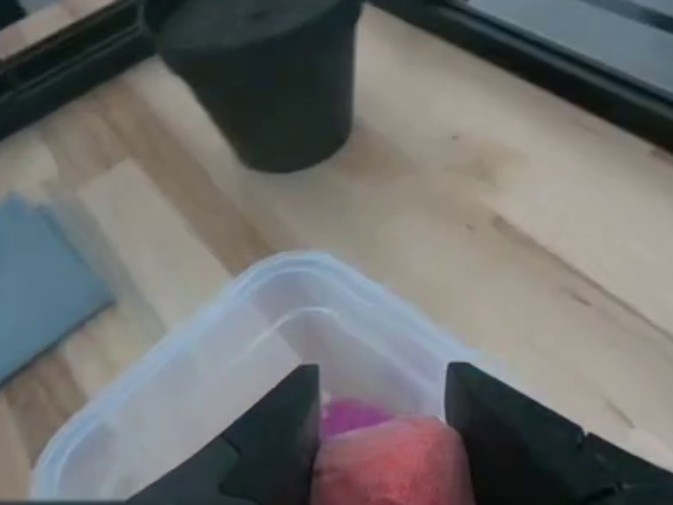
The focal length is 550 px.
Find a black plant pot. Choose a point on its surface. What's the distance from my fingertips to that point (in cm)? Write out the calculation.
Where the fingertips would meet: pixel (385, 383), depth ≈ 10.9 cm
Black plant pot: pixel (252, 36), depth ≈ 26.2 cm
Forward = object depth − fingertip depth = 26.2 − 10.9 = 15.3 cm
Right of the fingertips ≈ -4.9 cm
Down from the fingertips ≈ -13.9 cm
Distance = √(forward² + right² + down²) = √(15.3² + (-4.9)² + (-13.9)²) = 21.2 cm
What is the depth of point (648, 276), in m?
0.262
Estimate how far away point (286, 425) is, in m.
0.078
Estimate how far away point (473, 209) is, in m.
0.305
